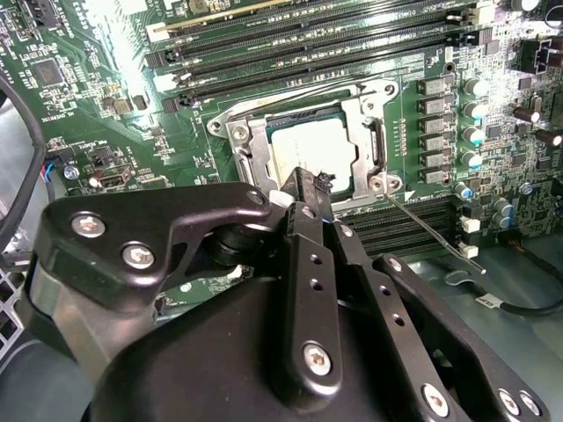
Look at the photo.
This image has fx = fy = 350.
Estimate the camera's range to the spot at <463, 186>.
20.8 cm
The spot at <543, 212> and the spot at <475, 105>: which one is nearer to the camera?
the spot at <475, 105>
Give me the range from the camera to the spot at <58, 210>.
7.0 cm
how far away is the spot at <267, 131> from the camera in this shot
18.5 cm
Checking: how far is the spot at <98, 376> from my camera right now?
6.0 cm
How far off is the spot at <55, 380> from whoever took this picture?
21.5 cm
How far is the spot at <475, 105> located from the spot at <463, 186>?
4.9 cm
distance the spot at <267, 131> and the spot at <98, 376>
14.6 cm
